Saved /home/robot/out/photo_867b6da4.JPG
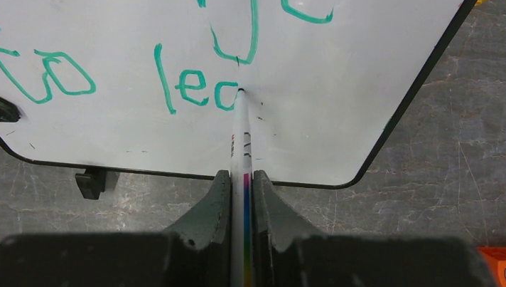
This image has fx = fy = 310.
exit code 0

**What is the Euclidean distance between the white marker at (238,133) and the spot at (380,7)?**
3.5 in

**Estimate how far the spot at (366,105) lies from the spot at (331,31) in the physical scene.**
2.2 in

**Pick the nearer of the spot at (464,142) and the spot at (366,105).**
the spot at (366,105)

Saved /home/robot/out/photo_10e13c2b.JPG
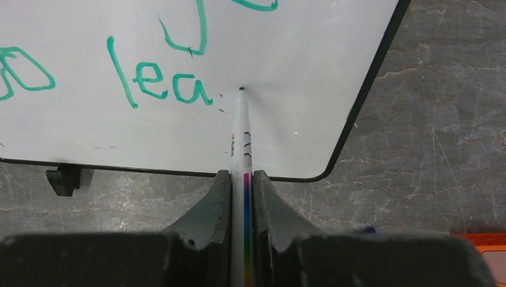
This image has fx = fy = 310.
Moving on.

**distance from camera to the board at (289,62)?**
6.7 in

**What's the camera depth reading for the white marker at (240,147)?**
5.8 in

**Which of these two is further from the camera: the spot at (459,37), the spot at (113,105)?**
the spot at (459,37)

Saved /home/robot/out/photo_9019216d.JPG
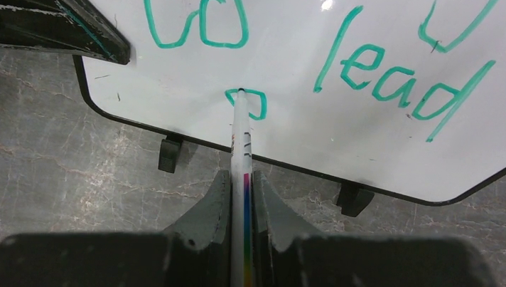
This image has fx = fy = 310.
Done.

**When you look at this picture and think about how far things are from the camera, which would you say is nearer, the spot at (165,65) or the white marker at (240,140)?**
the white marker at (240,140)

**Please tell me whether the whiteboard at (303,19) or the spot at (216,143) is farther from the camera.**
the spot at (216,143)

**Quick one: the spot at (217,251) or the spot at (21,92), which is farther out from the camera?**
the spot at (21,92)

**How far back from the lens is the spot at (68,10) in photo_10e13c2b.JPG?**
6.1 in

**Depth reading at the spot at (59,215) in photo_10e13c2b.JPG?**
11.2 in

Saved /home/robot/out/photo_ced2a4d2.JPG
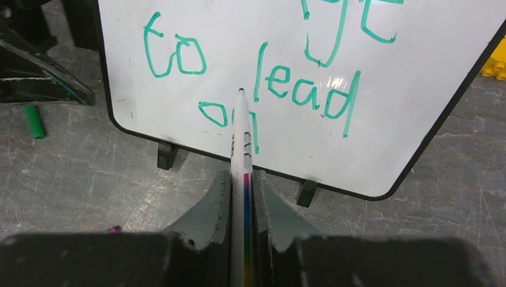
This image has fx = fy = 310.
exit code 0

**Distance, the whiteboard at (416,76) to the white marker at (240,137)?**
6.0 in

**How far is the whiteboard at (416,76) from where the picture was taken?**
9.0 in

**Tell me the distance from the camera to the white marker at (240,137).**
6.1 in

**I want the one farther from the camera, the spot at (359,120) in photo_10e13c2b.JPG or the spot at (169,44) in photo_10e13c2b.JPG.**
the spot at (359,120) in photo_10e13c2b.JPG

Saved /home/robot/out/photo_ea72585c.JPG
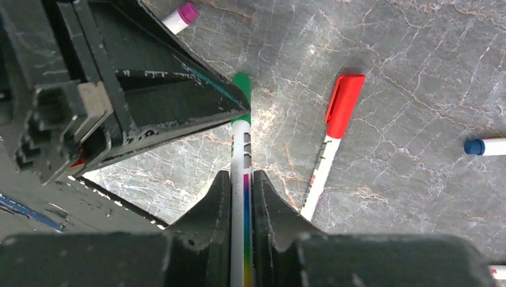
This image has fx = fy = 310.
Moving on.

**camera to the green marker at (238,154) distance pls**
5.7 in

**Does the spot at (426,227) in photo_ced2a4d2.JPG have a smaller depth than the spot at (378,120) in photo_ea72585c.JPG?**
nope

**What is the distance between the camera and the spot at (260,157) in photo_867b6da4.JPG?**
9.1 in

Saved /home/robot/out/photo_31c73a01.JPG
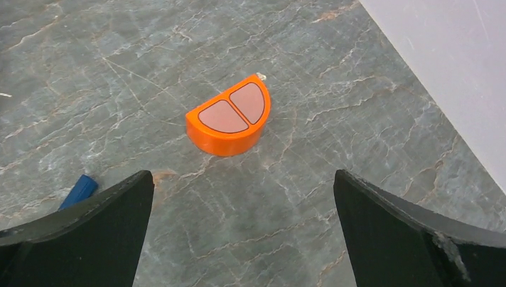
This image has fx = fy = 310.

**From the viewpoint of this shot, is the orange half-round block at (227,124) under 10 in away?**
yep

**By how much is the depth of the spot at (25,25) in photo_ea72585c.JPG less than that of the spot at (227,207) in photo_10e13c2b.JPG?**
0.9 in

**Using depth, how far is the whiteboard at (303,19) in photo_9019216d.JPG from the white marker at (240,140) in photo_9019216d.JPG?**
2.6 in

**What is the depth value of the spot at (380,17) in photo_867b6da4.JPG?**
5.7 in

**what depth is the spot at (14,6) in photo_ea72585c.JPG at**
3.0 in

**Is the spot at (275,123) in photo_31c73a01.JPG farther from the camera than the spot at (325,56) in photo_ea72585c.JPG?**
yep

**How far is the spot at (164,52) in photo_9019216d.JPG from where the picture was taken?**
6.9 in

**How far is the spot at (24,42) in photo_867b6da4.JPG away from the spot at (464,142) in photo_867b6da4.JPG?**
14.2 in

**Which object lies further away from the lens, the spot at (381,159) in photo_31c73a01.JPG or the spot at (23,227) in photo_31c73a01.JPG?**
the spot at (381,159) in photo_31c73a01.JPG

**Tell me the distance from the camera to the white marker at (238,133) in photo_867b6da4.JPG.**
6.2 in

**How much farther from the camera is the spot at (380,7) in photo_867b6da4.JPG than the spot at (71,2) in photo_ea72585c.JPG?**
1.8 in

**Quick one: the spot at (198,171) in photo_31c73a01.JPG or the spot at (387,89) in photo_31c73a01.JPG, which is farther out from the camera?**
the spot at (387,89) in photo_31c73a01.JPG

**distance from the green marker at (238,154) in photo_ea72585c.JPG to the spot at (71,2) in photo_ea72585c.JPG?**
3.4 in

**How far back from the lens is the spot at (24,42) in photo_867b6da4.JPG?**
6.6 in

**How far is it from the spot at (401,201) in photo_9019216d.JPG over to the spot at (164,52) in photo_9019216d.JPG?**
9.2 in

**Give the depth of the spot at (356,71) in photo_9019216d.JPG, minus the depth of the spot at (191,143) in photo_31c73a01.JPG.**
-2.6 in

